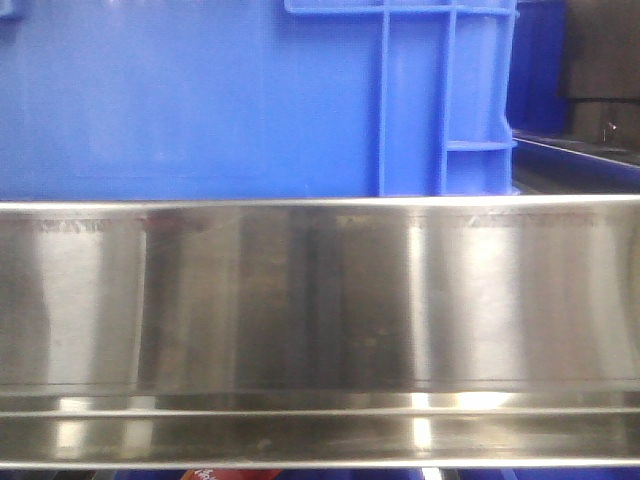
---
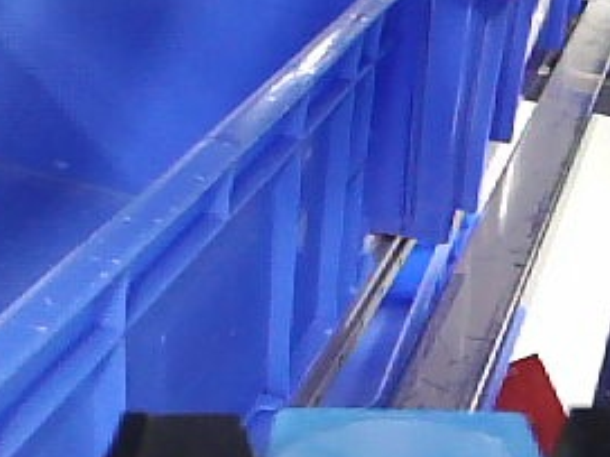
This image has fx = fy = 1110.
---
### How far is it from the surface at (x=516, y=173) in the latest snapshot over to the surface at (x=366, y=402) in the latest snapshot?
18.6 cm

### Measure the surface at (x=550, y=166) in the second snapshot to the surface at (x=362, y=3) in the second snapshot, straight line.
22.7 cm

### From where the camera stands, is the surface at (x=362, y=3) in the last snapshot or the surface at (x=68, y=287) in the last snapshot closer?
the surface at (x=68, y=287) in the last snapshot

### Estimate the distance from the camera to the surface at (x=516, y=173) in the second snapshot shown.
66.7 cm

